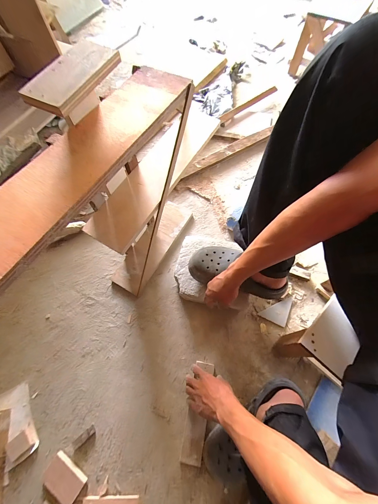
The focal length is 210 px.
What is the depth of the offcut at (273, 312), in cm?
66.6
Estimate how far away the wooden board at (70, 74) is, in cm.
29.4
